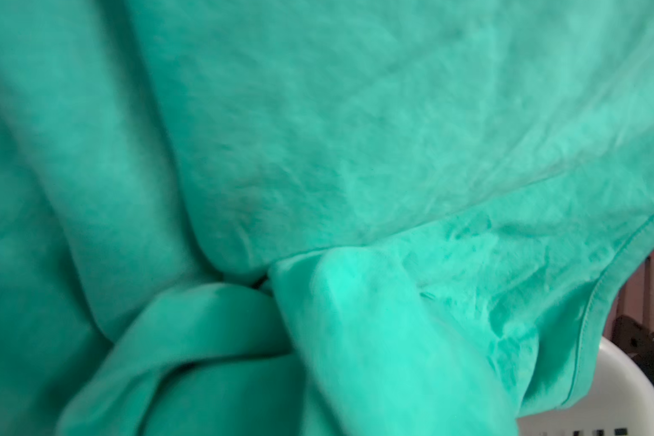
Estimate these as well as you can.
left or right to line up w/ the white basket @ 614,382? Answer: right
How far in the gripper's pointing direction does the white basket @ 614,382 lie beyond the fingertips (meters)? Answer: approximately 0.07 m
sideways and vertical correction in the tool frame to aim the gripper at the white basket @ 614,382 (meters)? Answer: right: 0.22 m; down: 0.11 m
